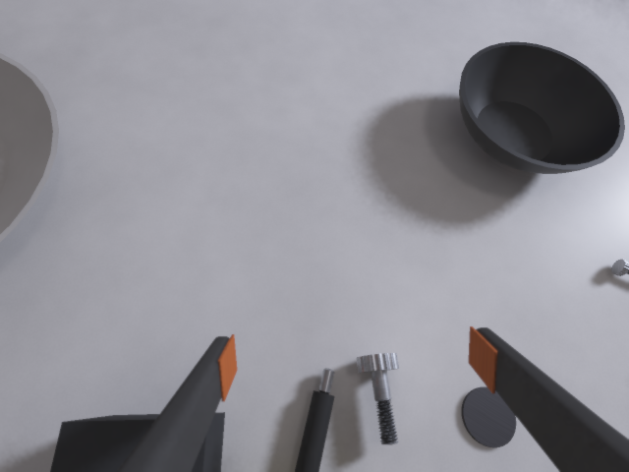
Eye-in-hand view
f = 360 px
Does the gap between the lens and the spot at pixel (182, 51) exceed 10 cm?
[A] Yes
[B] No

[A]

Does the gap between the lens and the bowl at (539, 109) exceed 10 cm?
[A] Yes
[B] No

[A]

Does the gap between the lens and the plug at (316, 426) exceed 11 cm?
[A] No
[B] Yes

[B]

